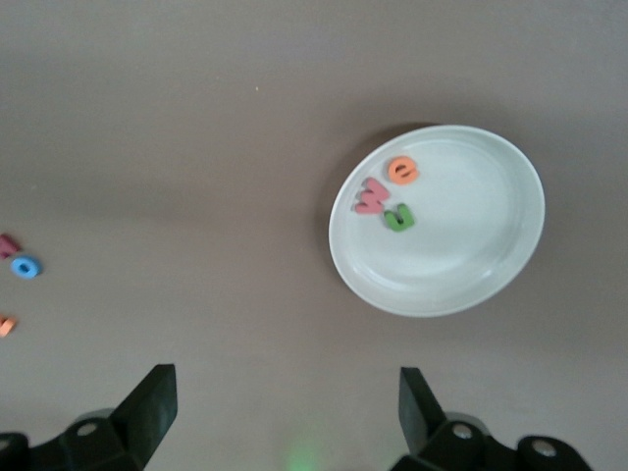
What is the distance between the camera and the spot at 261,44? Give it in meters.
0.304m.

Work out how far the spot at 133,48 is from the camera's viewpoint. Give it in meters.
0.306m.

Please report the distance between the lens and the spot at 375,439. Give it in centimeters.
53.8cm.

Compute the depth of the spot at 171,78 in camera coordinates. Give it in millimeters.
317mm.

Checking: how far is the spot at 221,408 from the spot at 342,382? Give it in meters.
0.172m.

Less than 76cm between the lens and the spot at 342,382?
Yes.

